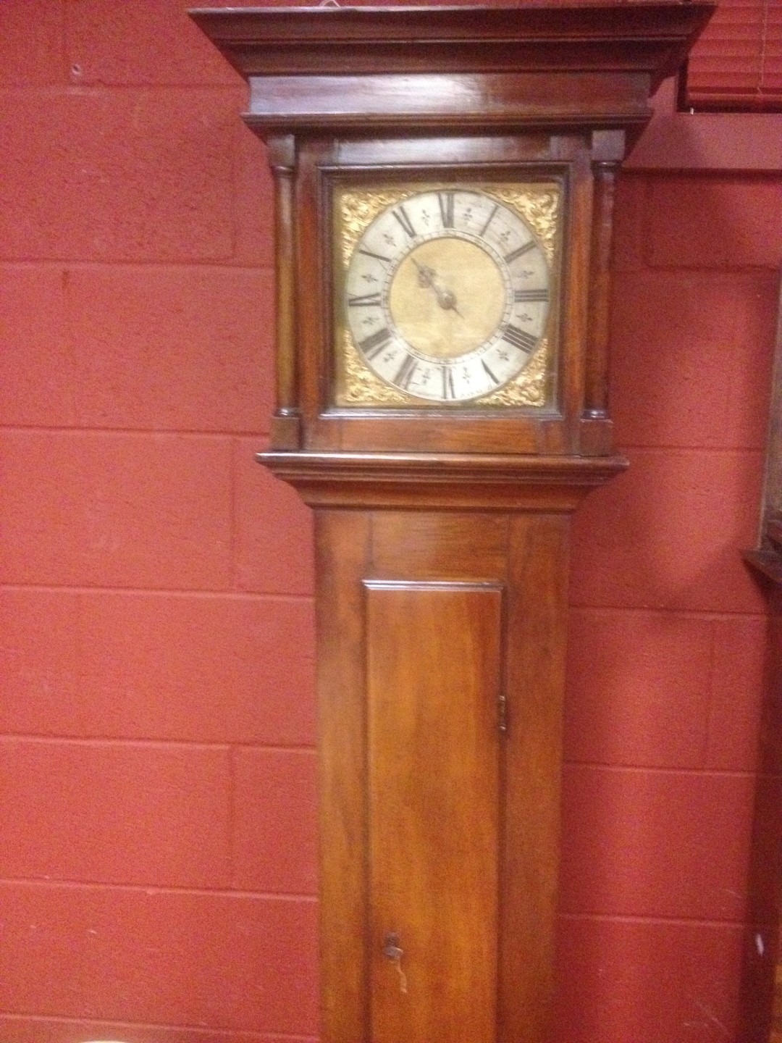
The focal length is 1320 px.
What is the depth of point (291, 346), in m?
1.51
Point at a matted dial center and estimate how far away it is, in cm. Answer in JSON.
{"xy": [447, 298], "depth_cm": 150.5}
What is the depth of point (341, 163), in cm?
148.1
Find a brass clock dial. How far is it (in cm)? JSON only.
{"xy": [447, 294], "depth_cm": 150.5}
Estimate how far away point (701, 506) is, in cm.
181.8
